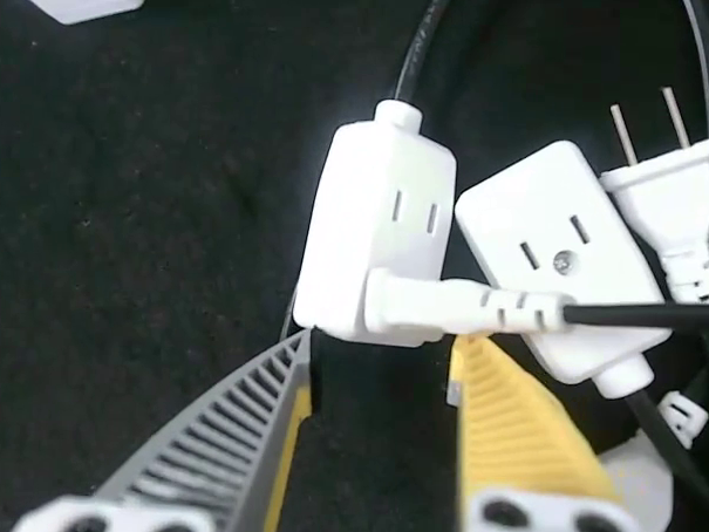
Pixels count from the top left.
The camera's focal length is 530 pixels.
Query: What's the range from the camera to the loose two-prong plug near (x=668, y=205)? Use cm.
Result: 12.7 centimeters.
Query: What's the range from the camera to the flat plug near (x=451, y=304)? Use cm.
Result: 10.9 centimeters.
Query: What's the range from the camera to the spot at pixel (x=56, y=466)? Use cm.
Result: 15.5 centimeters.
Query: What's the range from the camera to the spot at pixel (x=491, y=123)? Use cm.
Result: 14.3 centimeters.
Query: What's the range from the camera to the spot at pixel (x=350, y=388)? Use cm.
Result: 14.4 centimeters.
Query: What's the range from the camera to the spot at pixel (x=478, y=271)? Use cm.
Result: 14.1 centimeters.
